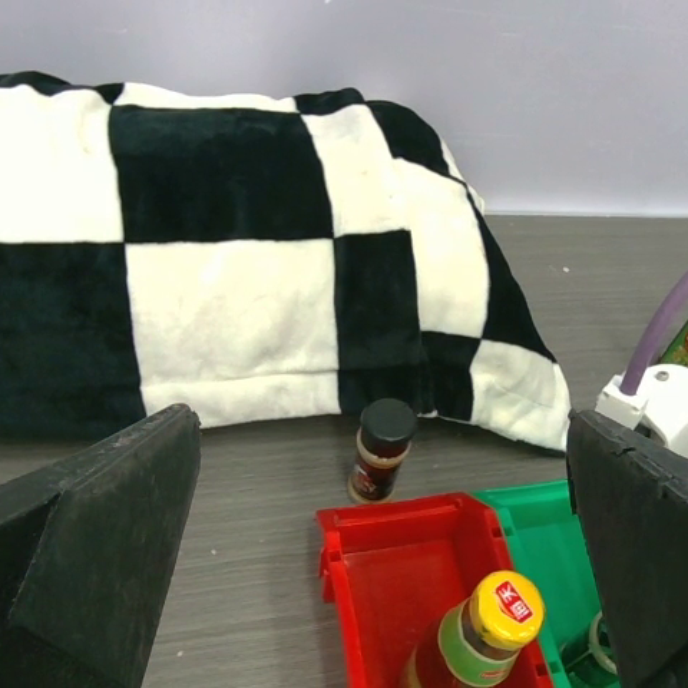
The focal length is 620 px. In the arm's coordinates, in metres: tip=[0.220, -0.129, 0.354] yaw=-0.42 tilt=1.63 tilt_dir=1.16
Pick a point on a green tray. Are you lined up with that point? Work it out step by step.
Green tray: pixel (538, 522)
Spot straight below the gripper: below the picture
Gap right in the picture ≈ 0.182 m
Gap up in the picture ≈ 0.158 m
Picture right, in the arm's axes = (cos(yaw), sin(yaw)) = (cos(-0.42), sin(-0.42)) = (0.913, -0.408)
Picture up, in the arm's axes = (-sin(yaw), cos(yaw)) = (0.408, 0.913)
Move = gap right × picture right + gap up × picture up = 0.182 × (0.913, -0.408) + 0.158 × (0.408, 0.913) = (0.231, 0.070) m
Goal = tip + move = (0.220, -0.129) + (0.231, 0.070) = (0.451, -0.059) m
Length of the move = √(0.231² + 0.070²) = 0.241 m
Lined up (within 0.02 m)? 0.241 ≥ 0.02, so no
